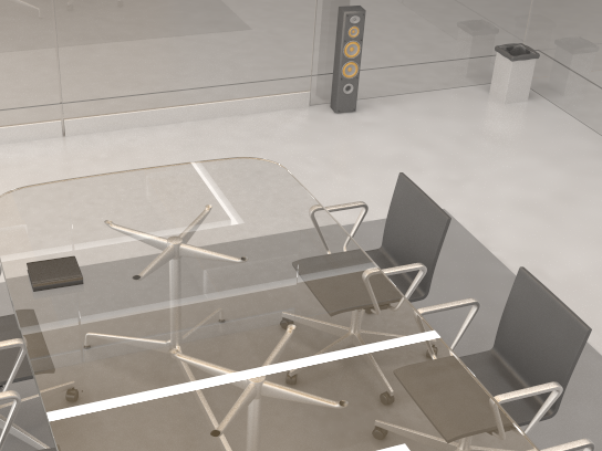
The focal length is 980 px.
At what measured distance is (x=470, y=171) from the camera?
618cm

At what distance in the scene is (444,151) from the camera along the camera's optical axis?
252 inches

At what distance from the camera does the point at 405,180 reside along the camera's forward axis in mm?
4284

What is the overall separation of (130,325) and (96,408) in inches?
17.4

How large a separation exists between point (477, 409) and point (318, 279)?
0.87 metres

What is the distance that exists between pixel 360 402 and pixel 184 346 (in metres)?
0.63

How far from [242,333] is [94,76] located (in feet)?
10.8

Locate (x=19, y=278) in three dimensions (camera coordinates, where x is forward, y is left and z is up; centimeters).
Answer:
(358, 104, -19)

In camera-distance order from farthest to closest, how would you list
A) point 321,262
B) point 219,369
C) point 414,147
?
point 414,147 → point 321,262 → point 219,369

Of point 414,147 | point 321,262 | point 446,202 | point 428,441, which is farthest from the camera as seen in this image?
point 414,147

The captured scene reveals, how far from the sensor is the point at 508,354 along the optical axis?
12.4ft

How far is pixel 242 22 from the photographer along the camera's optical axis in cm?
641

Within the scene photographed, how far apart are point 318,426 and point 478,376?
0.97m

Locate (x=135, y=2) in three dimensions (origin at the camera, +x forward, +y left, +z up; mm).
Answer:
(6059, 1008, 1350)

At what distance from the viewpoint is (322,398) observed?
3.10m

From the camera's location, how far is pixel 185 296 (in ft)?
11.6

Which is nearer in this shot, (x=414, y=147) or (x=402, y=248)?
(x=402, y=248)

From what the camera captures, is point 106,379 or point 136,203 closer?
point 106,379

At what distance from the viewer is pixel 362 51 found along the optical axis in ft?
22.6

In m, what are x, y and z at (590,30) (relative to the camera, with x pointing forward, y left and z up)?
(6.73, -1.92, 1.29)

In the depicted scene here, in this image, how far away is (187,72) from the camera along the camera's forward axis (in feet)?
21.1

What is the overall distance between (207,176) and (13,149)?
87.1 inches

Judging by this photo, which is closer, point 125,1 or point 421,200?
point 421,200
